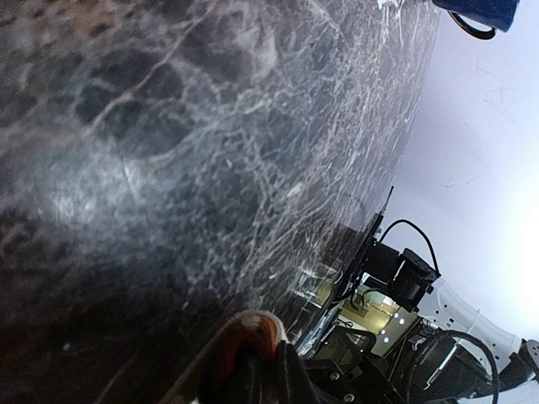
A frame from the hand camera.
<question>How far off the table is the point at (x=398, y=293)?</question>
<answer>10.2 cm.</answer>
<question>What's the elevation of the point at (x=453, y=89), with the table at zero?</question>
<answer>5.6 cm.</answer>
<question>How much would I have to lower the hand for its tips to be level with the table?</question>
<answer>1.9 cm.</answer>
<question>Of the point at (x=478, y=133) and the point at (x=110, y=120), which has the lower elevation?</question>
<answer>The point at (x=110, y=120).</answer>
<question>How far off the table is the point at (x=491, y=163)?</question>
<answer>19.2 cm.</answer>
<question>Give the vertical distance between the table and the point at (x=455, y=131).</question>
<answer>8.9 cm.</answer>
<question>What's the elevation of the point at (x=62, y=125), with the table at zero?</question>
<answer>0.0 cm.</answer>
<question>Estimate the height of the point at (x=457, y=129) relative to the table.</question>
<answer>9.1 cm.</answer>
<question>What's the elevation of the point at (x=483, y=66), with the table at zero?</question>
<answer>10.2 cm.</answer>
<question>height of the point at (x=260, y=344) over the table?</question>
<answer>1.6 cm.</answer>
